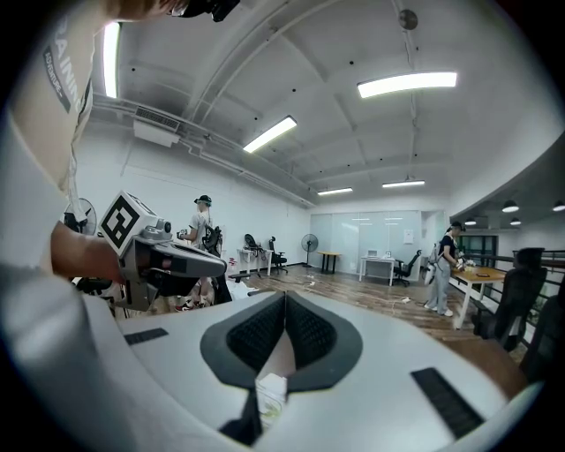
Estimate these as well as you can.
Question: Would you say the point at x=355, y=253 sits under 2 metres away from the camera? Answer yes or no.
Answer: No.

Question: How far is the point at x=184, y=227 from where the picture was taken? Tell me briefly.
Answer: Around 2.64 metres.

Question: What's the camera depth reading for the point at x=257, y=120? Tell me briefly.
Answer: 2.54 metres.

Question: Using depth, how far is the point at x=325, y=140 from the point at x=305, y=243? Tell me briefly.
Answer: Straight line: 4.16 metres.

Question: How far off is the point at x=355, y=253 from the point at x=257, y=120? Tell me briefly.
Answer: About 5.11 metres apart.

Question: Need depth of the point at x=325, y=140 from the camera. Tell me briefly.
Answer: Somewhere near 3.09 metres.

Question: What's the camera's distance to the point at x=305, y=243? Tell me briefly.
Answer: 5.94 metres, roughly.

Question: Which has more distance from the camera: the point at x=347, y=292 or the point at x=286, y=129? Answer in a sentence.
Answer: The point at x=347, y=292 lies farther out.

